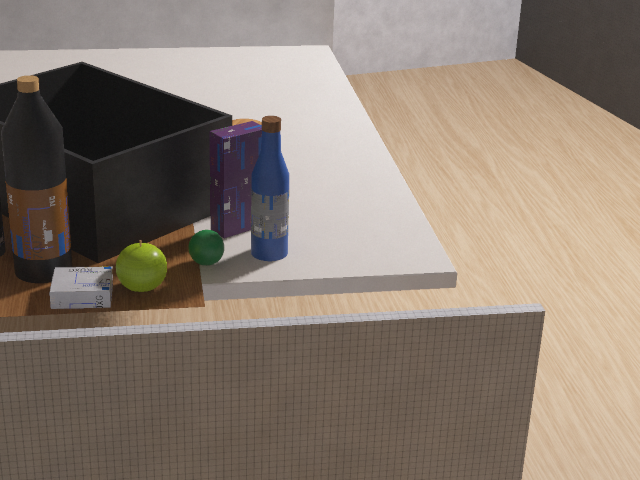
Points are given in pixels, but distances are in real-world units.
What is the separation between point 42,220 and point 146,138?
1.441 ft

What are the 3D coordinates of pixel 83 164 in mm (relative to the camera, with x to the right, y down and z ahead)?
(-361, -115, 1748)

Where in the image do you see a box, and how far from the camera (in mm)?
(81, 287), 1680 mm

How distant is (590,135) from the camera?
4.36 metres

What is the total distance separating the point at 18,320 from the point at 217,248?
1.39 meters

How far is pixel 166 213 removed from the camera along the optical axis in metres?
1.89

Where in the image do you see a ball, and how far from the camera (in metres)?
(206, 247), 1.780 metres

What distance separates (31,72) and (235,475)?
1421 mm

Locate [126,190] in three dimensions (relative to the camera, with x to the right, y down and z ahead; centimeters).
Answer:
(-30.5, -7.8, 180.4)

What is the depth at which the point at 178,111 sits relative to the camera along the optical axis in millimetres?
2015

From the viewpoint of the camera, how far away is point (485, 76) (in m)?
4.95

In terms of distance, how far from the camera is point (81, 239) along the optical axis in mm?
1818

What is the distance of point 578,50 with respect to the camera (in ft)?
15.51

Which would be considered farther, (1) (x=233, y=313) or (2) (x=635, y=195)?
(2) (x=635, y=195)

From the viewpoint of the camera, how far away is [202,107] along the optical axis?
6.460ft

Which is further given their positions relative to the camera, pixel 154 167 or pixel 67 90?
pixel 67 90

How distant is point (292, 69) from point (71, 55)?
53.2 cm

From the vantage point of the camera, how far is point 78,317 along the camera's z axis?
303.6 cm

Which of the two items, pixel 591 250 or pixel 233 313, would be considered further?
pixel 591 250
